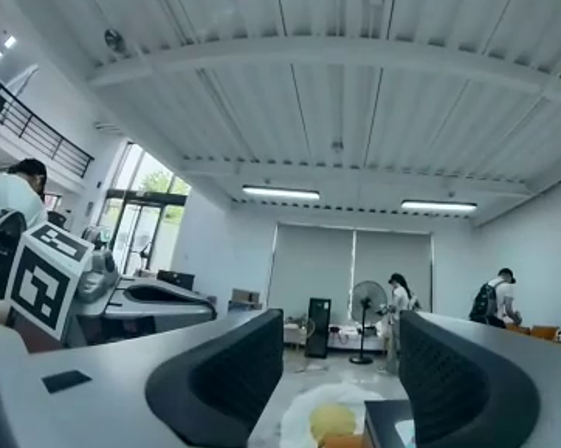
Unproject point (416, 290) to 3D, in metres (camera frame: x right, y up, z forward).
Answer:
(2.638, -1.429, 4.151)

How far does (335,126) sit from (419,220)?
3245 mm

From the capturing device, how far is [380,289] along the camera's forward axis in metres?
3.694

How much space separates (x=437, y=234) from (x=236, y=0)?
195.74 inches

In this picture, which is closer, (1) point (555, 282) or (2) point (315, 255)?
(1) point (555, 282)

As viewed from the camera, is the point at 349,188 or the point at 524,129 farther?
the point at 349,188

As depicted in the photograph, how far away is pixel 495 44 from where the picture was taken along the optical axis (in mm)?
854

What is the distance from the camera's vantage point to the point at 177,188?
625.2 centimetres

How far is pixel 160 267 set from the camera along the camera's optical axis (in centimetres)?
578.4

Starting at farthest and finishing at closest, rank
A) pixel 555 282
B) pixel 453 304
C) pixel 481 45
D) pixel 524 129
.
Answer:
pixel 453 304 → pixel 555 282 → pixel 524 129 → pixel 481 45

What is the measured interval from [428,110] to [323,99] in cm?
99.7

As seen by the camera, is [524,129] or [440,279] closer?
[524,129]

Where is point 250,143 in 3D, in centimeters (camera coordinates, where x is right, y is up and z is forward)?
(-41.5, 101.8, 296.8)

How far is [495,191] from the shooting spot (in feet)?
7.786

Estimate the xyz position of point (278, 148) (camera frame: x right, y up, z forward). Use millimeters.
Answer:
(-54, 963, 2943)

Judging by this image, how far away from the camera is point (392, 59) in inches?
45.26

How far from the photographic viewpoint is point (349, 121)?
83.93 inches

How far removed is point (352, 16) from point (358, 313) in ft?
14.185

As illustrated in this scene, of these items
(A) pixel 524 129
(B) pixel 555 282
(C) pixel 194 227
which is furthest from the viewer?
(C) pixel 194 227

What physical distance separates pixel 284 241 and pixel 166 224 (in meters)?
3.163

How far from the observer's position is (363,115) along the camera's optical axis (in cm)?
198.7

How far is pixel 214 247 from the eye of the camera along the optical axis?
17.297ft

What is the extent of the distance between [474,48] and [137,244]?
7481 millimetres
